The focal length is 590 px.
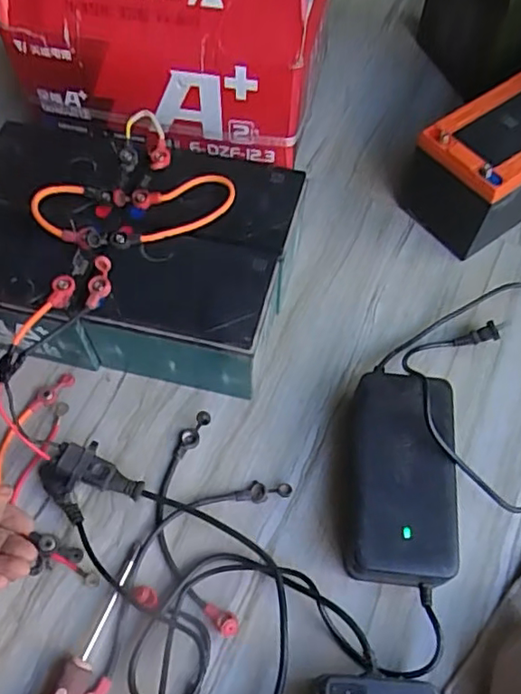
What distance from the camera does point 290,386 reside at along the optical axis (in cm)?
55.7

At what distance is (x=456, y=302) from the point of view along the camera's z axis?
1.966 feet

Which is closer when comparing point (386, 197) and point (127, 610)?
point (127, 610)

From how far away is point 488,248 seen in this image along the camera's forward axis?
2.111 ft

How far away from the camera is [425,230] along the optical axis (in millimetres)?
650

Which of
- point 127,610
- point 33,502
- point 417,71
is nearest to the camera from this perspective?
point 127,610

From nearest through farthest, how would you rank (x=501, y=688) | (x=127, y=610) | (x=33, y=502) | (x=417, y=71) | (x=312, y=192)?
1. (x=501, y=688)
2. (x=127, y=610)
3. (x=33, y=502)
4. (x=312, y=192)
5. (x=417, y=71)

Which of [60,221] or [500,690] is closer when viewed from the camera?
[500,690]

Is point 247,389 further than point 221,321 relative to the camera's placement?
Yes

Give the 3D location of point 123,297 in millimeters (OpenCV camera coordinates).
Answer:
(-112, -38, 487)

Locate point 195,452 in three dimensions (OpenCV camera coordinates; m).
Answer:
(-0.057, 0.094, 0.512)

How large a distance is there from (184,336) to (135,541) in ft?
0.569

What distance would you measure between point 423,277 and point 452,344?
0.085 m

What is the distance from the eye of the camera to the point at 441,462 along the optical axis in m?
0.465

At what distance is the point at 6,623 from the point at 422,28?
82.1cm

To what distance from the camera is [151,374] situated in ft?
1.799

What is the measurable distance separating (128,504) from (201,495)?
0.061 m

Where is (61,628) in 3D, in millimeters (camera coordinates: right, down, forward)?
(-157, 222, 438)

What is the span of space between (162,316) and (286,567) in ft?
0.741

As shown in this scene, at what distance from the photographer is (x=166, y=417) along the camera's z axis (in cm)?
53.2

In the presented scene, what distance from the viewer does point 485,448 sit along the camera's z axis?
526 mm

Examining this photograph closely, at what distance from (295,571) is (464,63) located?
2.073ft

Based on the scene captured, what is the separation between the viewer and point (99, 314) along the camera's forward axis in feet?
1.591
